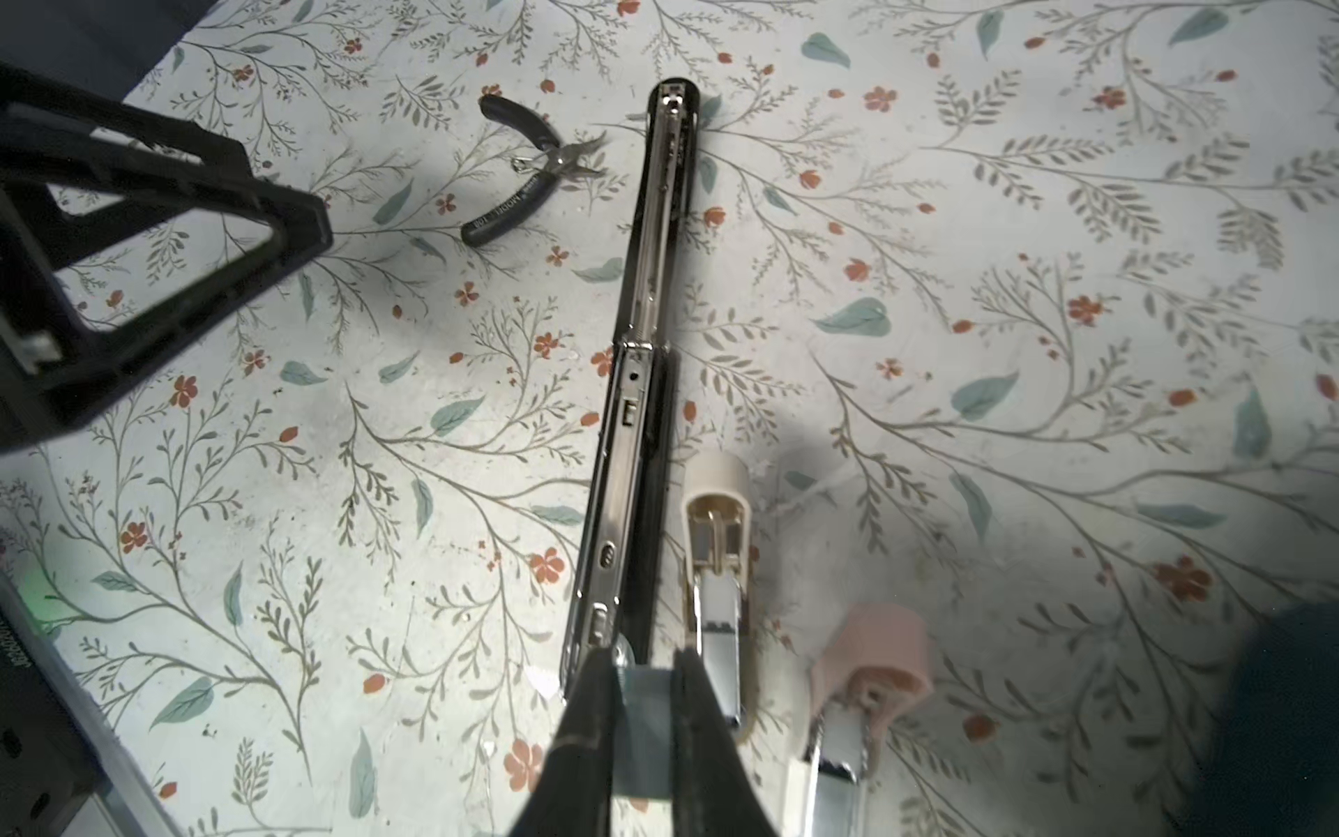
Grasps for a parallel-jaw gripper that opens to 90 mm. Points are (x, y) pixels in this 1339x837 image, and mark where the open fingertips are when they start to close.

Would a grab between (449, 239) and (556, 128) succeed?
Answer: Yes

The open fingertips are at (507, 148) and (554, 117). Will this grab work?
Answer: Yes

